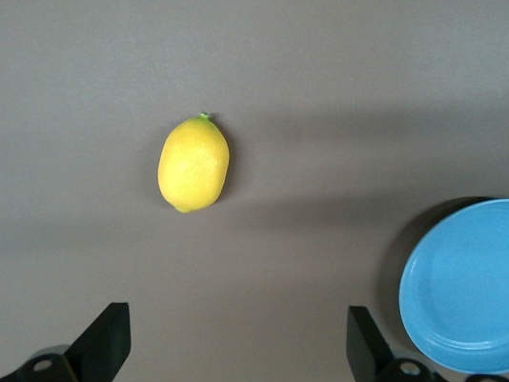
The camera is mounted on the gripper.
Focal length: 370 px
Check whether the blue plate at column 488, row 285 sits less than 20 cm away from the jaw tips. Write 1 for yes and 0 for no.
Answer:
0
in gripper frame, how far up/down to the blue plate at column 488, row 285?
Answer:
6.7 cm down
